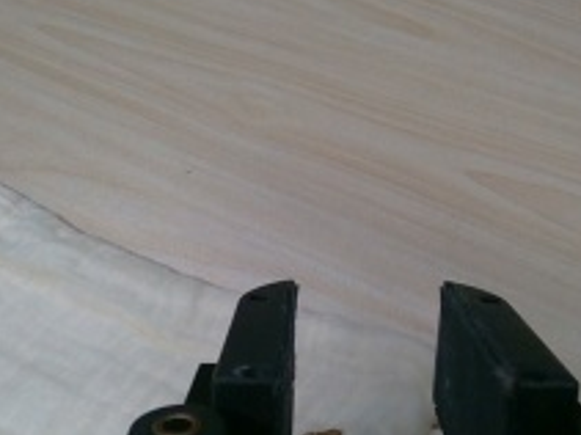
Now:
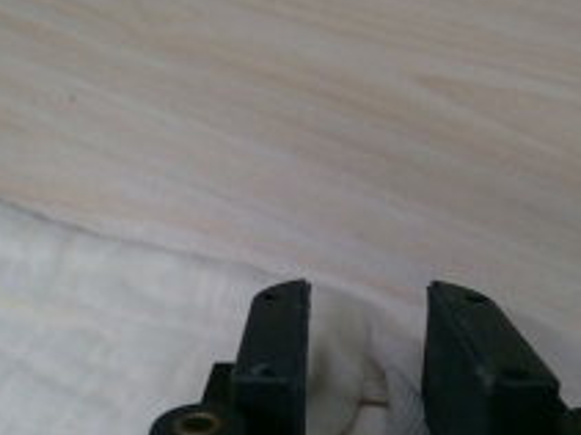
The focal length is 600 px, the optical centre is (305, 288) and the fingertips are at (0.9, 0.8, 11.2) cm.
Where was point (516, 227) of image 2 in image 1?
[544, 292]
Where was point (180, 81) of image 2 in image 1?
[276, 163]
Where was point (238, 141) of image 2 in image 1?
[324, 215]
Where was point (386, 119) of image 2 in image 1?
[441, 203]
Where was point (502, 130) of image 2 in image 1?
[533, 217]
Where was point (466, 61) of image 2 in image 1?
[504, 161]
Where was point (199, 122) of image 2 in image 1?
[293, 198]
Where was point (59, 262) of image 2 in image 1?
[194, 308]
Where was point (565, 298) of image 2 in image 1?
out of view
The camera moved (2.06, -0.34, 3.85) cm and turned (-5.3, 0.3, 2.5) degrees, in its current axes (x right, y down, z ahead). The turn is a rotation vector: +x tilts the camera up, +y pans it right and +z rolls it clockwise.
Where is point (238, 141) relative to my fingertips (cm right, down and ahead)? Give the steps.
Match in image 1: (324, 215)
Lens distortion: small
Corrected for the turn = (324, 215) rotated by (5.3, -0.3, -2.5) degrees = (317, 157)
Disparity in x = 317 − 238 = 79 px
Pixels from centre = 317 − 305 = 12 px
Depth = (focal length × move right − pixels from centre × move ahead) ÷ disparity = (600 × 2.06 − 12 × 3.85) ÷ 79 = (1236 − 46.2) ÷ 79 = 1189.8 ÷ 79 = 15.1 cm
Right of the camera = (x − centre x) × depth ÷ focal length = (238 − 305) × 15.1 ÷ 600 = -1.7 cm
Down from the camera = (y − centre y) × depth ÷ focal length = (141 − 288) × 15.1 ÷ 600 = -3.7 cm
Offset = (right, down, depth) − fingertips = (-1.7, -3.7, 15.1) − (0.9, 0.8, 11.2) = (-2.6, -4.5, 3.9) cm
Between the fingers? no
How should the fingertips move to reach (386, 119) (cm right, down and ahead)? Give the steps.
Match in image 1: (441, 203)
Lens distortion: small
Corrected for the turn = (441, 203) rotated by (5.3, -0.3, -2.5) degrees = (435, 140)
Disparity in x = 435 − 386 = 49 px
Pixels from centre = 435 − 305 = 130 px
Depth = (focal length × move right − pixels from centre × move ahead) ÷ disparity = (600 × 2.06 − 130 × 3.85) ÷ 49 = (1236 − 500.5) ÷ 49 = 735.5 ÷ 49 = 15.0 cm
Right of the camera = (x − centre x) × depth ÷ focal length = (386 − 305) × 15.0 ÷ 600 = 2.0 cm
Down from the camera = (y − centre y) × depth ÷ focal length = (119 − 288) × 15.0 ÷ 600 = -4.2 cm
Offset = (right, down, depth) − fingertips = (2.0, -4.2, 15.0) − (0.9, 0.8, 11.2) = (1.1, -5.0, 3.8) cm
Between the fingers? no
